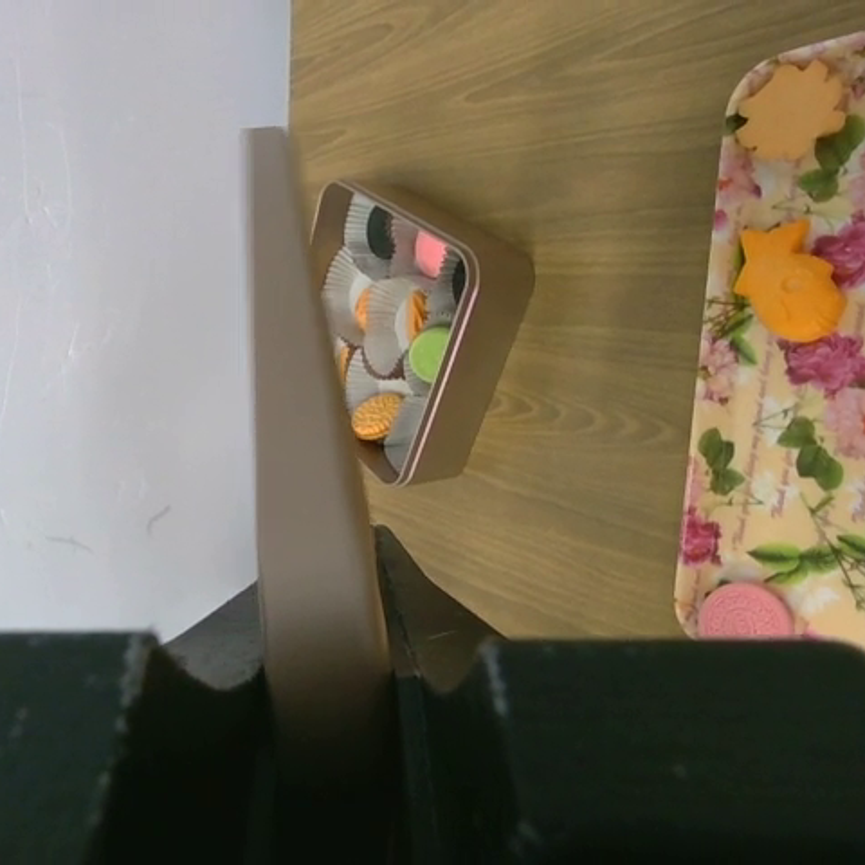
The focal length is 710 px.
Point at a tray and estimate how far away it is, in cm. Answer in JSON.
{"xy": [802, 442], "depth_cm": 33.5}
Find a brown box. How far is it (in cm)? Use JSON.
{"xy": [498, 271], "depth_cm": 44.1}
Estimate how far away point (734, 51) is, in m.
0.343
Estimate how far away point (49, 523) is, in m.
0.692
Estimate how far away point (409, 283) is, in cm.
52.5
